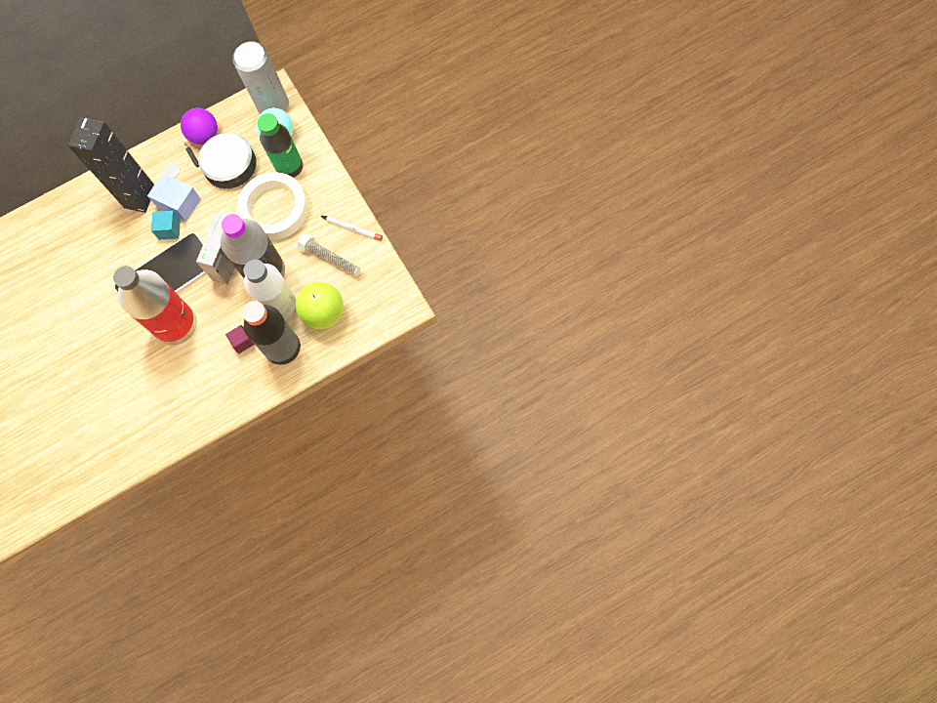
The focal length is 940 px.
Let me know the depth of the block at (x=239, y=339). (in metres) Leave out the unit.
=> 1.36
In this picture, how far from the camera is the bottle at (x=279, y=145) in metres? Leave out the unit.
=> 1.39
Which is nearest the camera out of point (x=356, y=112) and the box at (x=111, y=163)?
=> box at (x=111, y=163)
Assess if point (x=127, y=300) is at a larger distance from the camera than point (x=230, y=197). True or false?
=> False.
